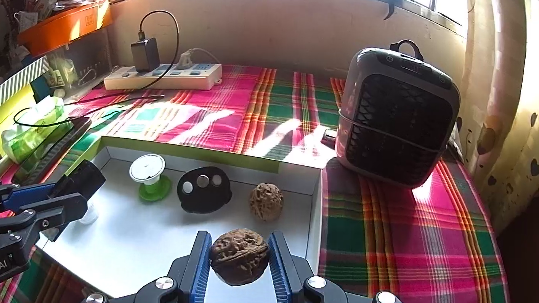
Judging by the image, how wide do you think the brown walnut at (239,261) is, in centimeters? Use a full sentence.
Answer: The real-world width of the brown walnut at (239,261) is close to 2.9cm.
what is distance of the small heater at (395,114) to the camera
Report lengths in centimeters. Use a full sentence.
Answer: Seen from the camera, the small heater at (395,114) lies at a depth of 16.5cm.
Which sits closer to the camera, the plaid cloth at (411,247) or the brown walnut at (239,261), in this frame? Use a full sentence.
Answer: Out of the plaid cloth at (411,247) and the brown walnut at (239,261), closest to the camera is the brown walnut.
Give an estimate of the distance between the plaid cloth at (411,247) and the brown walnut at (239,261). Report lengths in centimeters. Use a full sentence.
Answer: The 3D distance between the plaid cloth at (411,247) and the brown walnut at (239,261) comes to 17.2cm.
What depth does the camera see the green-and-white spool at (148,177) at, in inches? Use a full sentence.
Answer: Looking through the camera, the green-and-white spool at (148,177) is about 7.5in away.
